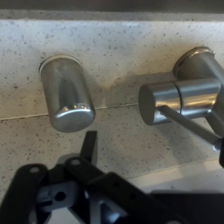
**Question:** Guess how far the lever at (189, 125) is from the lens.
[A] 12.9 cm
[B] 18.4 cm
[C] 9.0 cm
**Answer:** [B]

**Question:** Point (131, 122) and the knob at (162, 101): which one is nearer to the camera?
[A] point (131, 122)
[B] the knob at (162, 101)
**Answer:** [B]

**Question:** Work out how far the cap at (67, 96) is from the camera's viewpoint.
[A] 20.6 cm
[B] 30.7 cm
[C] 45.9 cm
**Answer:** [A]

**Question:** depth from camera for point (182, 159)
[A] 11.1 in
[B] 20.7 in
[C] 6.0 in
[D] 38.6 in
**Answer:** [A]

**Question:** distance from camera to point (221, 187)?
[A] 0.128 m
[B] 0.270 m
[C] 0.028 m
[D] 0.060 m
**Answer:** [B]

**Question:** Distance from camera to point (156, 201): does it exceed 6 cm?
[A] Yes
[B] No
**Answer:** [A]

